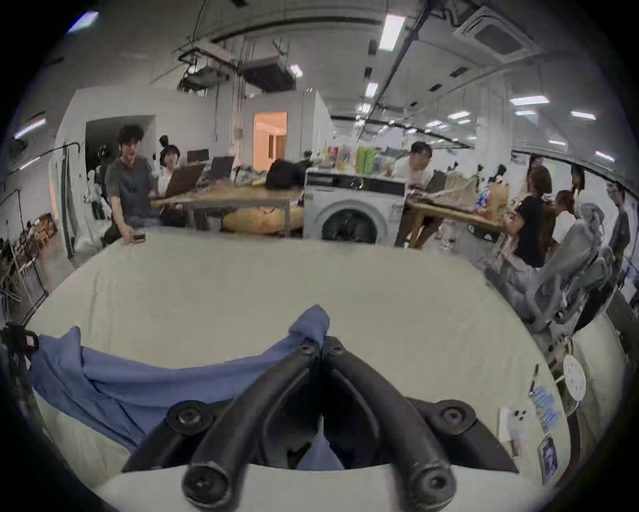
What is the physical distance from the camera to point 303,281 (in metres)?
0.571

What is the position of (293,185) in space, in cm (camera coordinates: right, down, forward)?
(-14.6, -40.4, 102.3)

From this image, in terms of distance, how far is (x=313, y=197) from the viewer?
1.050m

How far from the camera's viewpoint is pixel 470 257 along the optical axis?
2089mm

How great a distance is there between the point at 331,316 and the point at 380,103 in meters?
8.410

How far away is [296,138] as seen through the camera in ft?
16.517

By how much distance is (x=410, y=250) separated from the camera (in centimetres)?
82.9

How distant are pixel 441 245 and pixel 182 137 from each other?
20.343ft

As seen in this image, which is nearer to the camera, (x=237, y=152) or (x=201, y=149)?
(x=201, y=149)

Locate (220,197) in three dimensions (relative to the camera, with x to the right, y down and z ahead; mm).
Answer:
(-514, -306, 873)

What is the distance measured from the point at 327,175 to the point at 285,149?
17.081 feet

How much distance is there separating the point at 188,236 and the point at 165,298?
1.637 feet

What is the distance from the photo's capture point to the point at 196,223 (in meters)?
1.270

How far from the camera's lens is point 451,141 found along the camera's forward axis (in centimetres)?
579.2

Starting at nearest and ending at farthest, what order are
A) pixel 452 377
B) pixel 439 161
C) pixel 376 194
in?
pixel 452 377 → pixel 376 194 → pixel 439 161

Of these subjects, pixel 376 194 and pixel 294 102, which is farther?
pixel 294 102

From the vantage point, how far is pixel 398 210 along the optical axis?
1.023m

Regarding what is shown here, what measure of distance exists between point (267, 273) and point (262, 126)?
644.2 centimetres

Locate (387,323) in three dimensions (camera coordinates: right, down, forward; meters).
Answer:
(0.167, 0.166, 0.430)

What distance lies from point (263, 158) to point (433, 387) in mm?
6780

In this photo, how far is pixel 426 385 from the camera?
0.276 metres

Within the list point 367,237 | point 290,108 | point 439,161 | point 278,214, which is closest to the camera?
point 367,237

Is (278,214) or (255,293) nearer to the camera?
(255,293)
